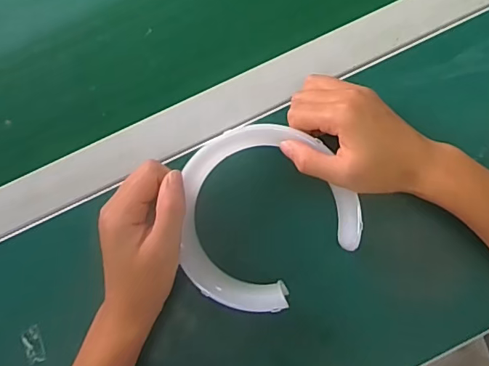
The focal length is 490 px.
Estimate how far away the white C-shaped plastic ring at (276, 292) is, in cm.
39.5
